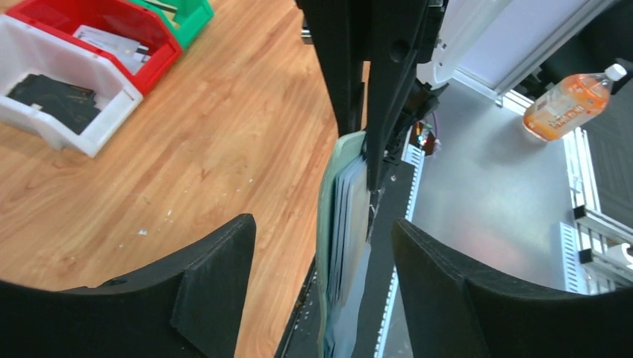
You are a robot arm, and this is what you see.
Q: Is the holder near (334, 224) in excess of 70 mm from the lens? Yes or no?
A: Yes
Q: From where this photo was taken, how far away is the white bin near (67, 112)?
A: 442 mm
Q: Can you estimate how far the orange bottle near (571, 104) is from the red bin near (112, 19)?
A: 915 mm
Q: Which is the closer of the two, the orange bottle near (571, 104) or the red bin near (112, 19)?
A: The red bin
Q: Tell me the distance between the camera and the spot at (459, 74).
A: 816 mm
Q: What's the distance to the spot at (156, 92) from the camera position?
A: 524 mm
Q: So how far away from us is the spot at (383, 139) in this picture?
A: 164 mm
